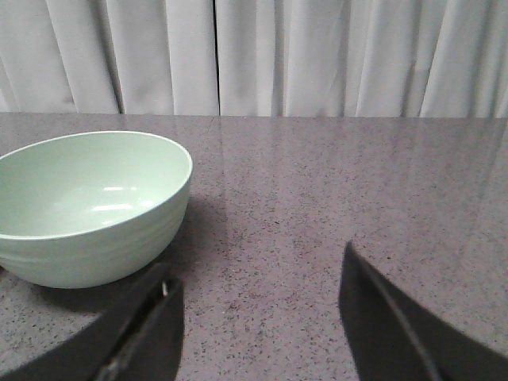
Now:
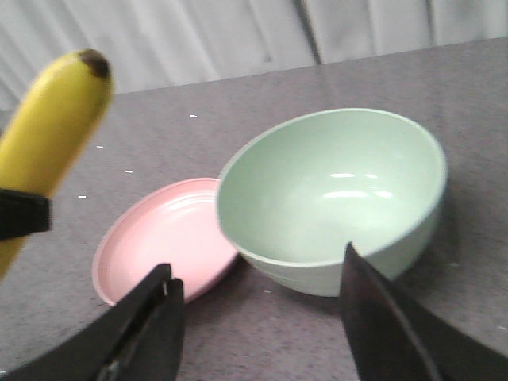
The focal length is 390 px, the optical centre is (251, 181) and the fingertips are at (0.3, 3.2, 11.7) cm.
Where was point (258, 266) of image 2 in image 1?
out of view
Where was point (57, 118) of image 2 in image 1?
out of view
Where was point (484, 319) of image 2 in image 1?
[209, 299]
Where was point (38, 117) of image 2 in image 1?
out of view
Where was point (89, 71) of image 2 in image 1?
out of view
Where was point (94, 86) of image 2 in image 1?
out of view
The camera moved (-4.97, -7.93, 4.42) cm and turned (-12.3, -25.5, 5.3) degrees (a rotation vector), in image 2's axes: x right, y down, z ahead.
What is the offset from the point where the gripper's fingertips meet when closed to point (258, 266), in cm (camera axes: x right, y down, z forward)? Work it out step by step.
Same point in image 1: out of view, so can't triangulate
Depth: about 30.6 cm
Right of the camera = (x - centre x) * depth / focal length = (258 - 251) * 30.6 / 390 = 0.5 cm
Down from the camera = (y - centre y) * depth / focal length = (266 - 181) * 30.6 / 390 = 6.7 cm
From the fingertips = (right, down, depth) - fingertips = (0.5, 6.7, 30.6) - (0.3, 3.2, 11.7) = (0.2, 3.5, 18.9) cm
Is that point where the fingertips would close? no
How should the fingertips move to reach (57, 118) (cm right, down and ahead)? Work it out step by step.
Same point in image 1: out of view, so can't triangulate
Depth: about 20.7 cm
Right of the camera = (x - centre x) * depth / focal length = (57 - 251) * 20.7 / 390 = -10.3 cm
Down from the camera = (y - centre y) * depth / focal length = (118 - 181) * 20.7 / 390 = -3.3 cm
From the fingertips = (right, down, depth) - fingertips = (-10.3, -3.3, 20.7) - (0.3, 3.2, 11.7) = (-10.6, -6.5, 9.0) cm
Is that point where the fingertips would close? no
